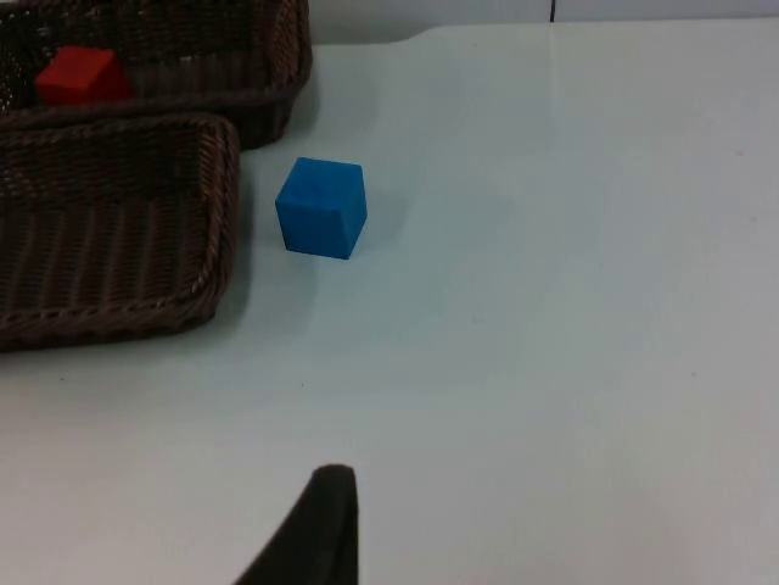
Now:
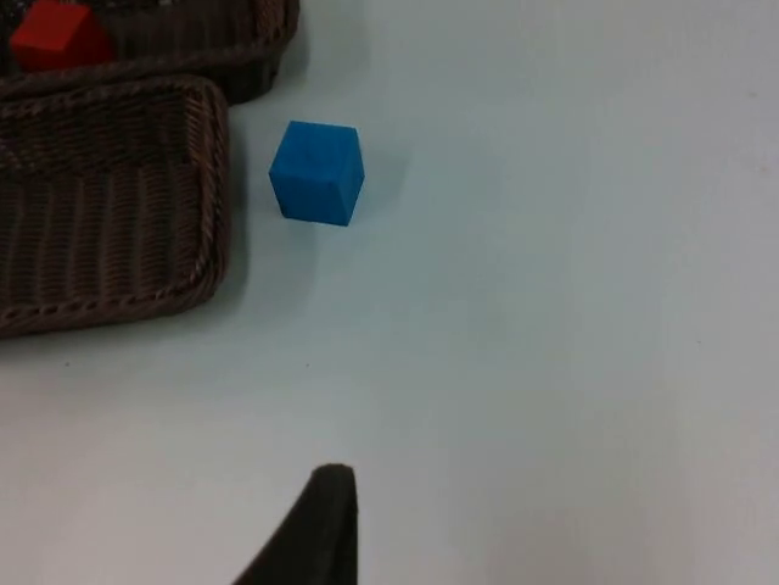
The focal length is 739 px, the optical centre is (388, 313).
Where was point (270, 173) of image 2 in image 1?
[277, 203]
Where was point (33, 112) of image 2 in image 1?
[52, 141]
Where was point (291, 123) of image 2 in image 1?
[299, 159]
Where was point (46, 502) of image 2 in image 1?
[28, 511]
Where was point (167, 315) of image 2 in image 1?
[166, 335]
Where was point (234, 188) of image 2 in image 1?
[240, 222]
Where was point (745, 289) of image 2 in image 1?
[739, 326]
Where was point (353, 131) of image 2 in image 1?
[358, 167]
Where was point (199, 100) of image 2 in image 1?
[212, 135]
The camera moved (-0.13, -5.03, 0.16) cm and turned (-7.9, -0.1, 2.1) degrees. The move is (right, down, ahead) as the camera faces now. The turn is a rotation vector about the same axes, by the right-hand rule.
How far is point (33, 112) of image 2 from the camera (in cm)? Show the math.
Same point in image 1: (52, 141)
Lens distortion: small
Without the rotation = (52, 141) rotated by (7.9, 0.1, -2.1) degrees = (31, 43)
Parallax in y = 43 - 112 = -69 px
Pixels from centre = 43 - 313 = -270 px
Depth = (focal length · move down - pixels from centre · move ahead) / parallax = (739 · (-5.03) - (-270) · 0.16) / (-69) = (-3717.17 - (-43.2)) / (-69) = -3673.97 / (-69) = 53.2 cm
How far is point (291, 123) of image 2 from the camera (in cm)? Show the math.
Same point in image 1: (299, 159)
Lens distortion: small
Without the rotation = (299, 159) rotated by (7.9, 0.1, -2.1) degrees = (289, 52)
Parallax in y = 52 - 123 = -71 px
Pixels from centre = 52 - 313 = -261 px
Depth = (focal length · move down - pixels from centre · move ahead) / parallax = (739 · (-5.03) - (-261) · 0.16) / (-71) = (-3717.17 - (-41.76)) / (-71) = -3675.41 / (-71) = 51.8 cm
